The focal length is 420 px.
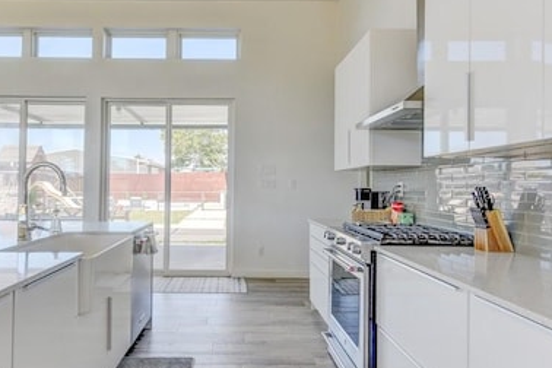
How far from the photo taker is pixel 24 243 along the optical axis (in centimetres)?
203

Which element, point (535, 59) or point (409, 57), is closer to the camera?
point (535, 59)

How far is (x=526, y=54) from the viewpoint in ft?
5.13

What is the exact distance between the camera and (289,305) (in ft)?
13.7

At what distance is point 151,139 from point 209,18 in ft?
5.84

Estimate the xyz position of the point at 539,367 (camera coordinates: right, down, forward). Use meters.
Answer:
(0.63, 0.45, 1.06)

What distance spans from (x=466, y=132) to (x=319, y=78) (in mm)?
3987

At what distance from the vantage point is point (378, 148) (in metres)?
3.17

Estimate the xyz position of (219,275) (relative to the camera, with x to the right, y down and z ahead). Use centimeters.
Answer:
(-76, 122, 550)

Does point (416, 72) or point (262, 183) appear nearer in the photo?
point (416, 72)

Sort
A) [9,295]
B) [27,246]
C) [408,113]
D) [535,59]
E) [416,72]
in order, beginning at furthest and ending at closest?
[416,72] → [408,113] → [27,246] → [535,59] → [9,295]

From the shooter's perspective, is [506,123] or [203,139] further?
[203,139]

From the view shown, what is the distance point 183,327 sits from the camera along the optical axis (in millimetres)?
3433

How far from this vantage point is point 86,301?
1823 mm

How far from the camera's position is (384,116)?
8.40 ft

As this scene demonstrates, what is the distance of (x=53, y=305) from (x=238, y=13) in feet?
16.2

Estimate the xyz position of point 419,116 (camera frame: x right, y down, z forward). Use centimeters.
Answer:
(83, -39, 256)

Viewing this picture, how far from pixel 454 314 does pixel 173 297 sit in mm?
3466

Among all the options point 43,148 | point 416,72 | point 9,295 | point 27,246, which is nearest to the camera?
point 9,295

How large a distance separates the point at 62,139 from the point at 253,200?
107 inches

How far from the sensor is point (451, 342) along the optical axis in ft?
4.80

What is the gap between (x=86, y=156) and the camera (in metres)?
5.42

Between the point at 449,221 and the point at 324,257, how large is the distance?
96 cm
